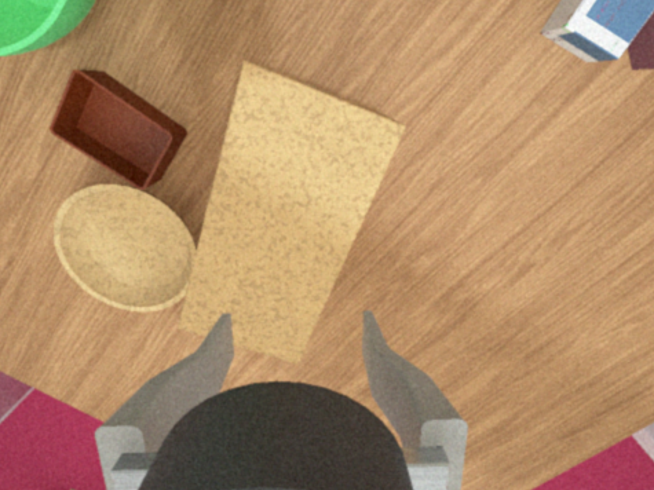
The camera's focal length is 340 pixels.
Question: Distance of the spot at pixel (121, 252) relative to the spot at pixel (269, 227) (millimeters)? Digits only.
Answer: 165

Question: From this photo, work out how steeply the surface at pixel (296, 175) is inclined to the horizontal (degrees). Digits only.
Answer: 0

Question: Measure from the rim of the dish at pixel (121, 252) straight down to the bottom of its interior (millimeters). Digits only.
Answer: 16

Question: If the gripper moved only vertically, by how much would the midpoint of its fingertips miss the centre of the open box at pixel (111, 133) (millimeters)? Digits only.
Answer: 151

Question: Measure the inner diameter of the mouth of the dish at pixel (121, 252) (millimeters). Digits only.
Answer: 102

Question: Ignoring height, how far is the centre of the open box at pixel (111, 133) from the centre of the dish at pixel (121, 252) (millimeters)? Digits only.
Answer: 93

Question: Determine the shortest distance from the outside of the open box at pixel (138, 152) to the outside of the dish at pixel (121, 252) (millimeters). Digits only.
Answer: 4

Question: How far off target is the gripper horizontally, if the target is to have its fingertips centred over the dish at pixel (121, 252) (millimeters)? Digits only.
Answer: 146

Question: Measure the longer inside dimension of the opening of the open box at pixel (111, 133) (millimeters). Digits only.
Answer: 65

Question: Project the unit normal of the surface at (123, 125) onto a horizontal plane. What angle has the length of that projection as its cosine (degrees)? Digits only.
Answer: 90

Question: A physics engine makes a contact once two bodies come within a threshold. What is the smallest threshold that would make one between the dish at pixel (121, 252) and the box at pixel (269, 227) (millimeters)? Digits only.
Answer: 8

